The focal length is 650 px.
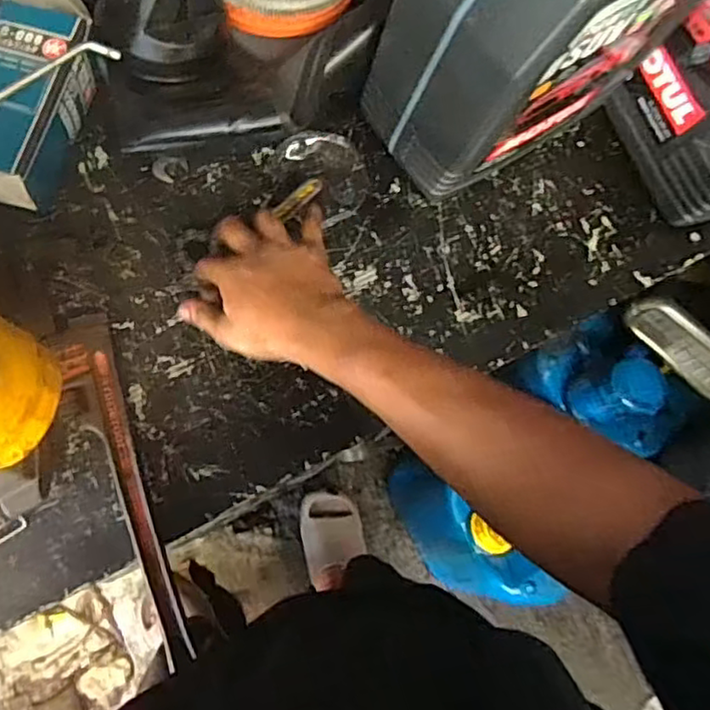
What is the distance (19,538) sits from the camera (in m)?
0.50

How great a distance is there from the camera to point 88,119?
23.17 inches

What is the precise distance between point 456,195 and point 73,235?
37.5 cm

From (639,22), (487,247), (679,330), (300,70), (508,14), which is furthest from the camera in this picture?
(679,330)

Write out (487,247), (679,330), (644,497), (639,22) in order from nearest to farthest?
(644,497), (639,22), (487,247), (679,330)

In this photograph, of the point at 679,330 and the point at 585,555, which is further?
the point at 679,330

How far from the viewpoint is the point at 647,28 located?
507 mm

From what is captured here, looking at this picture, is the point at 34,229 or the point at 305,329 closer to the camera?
the point at 305,329

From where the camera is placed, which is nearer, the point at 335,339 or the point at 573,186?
the point at 335,339

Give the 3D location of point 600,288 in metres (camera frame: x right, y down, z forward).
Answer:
(0.225, -0.070, 0.664)

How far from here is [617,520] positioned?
381mm

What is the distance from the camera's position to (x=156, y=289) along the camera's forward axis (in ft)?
1.87

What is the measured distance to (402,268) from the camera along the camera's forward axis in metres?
0.62

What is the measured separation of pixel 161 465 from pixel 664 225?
1.760 ft

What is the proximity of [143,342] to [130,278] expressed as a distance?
62mm

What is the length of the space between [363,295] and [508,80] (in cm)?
23.1

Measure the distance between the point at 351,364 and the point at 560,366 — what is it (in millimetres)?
878

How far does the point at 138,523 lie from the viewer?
515 mm

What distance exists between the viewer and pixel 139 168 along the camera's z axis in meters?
0.59

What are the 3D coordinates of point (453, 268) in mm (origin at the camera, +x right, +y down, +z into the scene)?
(88, -86, 635)

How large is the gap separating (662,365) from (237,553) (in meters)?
0.87

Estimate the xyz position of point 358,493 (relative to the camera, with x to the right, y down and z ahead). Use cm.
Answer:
(-0.7, 28.8, 148.8)

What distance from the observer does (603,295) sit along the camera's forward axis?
0.67m
